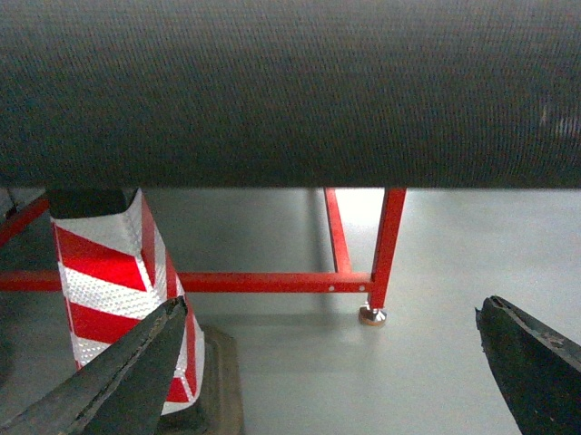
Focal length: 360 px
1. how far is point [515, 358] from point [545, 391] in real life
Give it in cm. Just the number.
1
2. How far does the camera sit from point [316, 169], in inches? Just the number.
6
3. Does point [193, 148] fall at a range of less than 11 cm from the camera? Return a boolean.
False
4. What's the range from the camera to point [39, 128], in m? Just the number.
0.13
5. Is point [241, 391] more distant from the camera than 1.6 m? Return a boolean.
False
